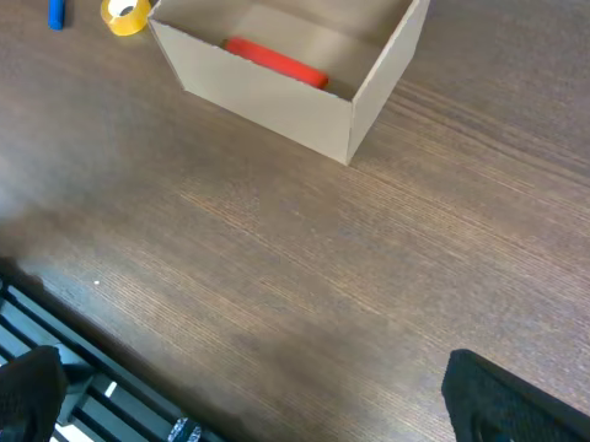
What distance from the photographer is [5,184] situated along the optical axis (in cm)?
39.9

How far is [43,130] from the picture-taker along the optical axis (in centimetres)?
41.5

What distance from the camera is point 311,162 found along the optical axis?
380mm

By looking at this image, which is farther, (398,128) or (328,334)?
(398,128)

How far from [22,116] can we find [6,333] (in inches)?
9.61

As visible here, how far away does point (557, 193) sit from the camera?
35.5cm

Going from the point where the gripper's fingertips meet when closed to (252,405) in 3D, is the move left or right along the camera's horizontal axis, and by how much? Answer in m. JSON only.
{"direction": "left", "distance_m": 0.025}

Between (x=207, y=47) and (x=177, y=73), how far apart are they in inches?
3.44

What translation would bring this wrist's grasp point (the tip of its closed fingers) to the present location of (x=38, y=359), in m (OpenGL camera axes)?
(-0.045, 0.005, 0.015)

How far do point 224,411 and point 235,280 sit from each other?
0.11m

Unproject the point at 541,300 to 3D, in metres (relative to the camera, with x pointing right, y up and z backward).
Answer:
(0.192, -0.062, -0.330)

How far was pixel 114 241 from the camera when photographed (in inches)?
14.61

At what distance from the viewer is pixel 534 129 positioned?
37.3 cm

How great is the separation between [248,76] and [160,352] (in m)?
0.25

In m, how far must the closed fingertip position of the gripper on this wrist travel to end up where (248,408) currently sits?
0.26

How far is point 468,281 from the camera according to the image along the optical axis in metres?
0.34

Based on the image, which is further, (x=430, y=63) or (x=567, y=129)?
(x=430, y=63)

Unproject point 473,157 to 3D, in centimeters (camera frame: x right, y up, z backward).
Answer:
(15.7, 5.6, -36.9)

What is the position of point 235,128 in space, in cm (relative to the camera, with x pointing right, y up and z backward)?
(-6.1, 9.3, -39.7)

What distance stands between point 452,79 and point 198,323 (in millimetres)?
329

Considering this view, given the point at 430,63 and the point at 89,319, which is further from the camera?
the point at 430,63

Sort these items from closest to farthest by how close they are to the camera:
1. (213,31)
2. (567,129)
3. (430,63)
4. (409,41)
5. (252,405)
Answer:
1. (252,405)
2. (409,41)
3. (567,129)
4. (430,63)
5. (213,31)

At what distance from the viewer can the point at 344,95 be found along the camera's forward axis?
0.40 metres

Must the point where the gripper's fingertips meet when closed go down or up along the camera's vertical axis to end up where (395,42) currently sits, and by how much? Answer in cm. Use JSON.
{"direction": "up", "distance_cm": 16.4}

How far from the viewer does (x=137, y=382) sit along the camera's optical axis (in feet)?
1.04

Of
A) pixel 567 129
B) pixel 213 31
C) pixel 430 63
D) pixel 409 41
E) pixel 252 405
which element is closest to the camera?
pixel 252 405

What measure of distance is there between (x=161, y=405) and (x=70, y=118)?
31.7cm
